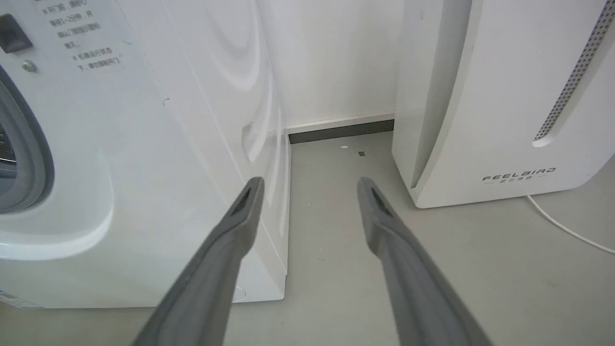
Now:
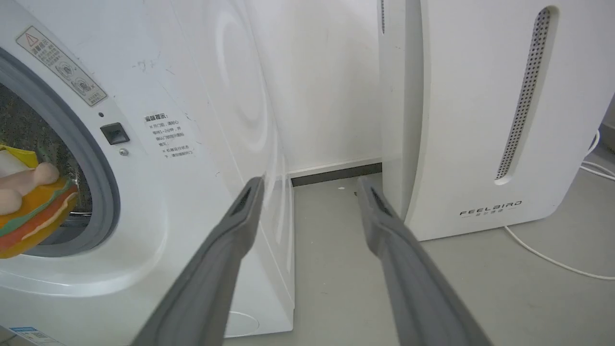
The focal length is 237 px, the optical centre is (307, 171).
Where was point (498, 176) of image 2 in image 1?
[537, 136]
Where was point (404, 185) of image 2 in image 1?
[421, 143]
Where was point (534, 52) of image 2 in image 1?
out of view
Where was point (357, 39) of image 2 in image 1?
out of view
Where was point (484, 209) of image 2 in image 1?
[511, 175]
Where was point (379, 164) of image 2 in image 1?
[391, 121]
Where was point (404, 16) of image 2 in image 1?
out of view
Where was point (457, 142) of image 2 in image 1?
[501, 87]
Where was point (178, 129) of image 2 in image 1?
[91, 17]
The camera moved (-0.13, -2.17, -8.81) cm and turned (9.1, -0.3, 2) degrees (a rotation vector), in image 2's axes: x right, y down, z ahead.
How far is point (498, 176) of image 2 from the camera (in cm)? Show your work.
In image 1: (537, 136)
Lens distortion: too large to triangulate
Depth ≈ 47.5 cm
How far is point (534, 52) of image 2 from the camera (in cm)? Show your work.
In image 1: out of view, so can't triangulate
Depth ≈ 34.4 cm
